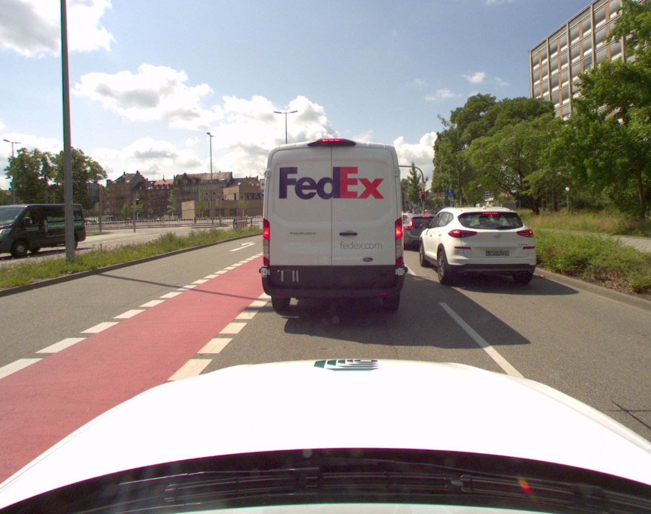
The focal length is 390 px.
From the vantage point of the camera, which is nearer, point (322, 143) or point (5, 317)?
point (322, 143)

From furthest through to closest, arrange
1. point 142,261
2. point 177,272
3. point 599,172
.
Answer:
1. point 599,172
2. point 142,261
3. point 177,272

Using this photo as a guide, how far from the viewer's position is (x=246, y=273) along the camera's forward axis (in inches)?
398

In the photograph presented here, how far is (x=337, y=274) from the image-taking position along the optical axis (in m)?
5.30

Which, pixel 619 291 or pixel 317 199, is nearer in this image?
pixel 317 199

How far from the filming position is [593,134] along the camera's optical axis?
50.8ft

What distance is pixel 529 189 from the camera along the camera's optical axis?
27.3 meters

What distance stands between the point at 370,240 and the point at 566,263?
19.4 feet

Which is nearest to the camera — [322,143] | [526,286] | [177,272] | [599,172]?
[322,143]

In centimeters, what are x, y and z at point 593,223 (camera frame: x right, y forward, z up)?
(1322, 1860, 164)

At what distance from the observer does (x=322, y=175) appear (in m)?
5.30

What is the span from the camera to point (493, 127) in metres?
55.2

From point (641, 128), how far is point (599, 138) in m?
13.4

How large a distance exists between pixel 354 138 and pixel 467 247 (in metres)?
3.70

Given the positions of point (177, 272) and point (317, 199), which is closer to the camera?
point (317, 199)

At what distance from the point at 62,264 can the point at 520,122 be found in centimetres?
3231

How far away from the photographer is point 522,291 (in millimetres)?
7384

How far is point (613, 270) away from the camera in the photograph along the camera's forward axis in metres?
7.87

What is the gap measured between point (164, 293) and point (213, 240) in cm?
1170

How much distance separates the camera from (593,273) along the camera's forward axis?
783 cm

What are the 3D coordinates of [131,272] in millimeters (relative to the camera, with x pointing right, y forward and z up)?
(-5081, 10562, -356)

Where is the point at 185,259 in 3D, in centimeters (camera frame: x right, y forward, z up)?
(-469, 1343, -2)

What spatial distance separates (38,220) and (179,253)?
6.74m
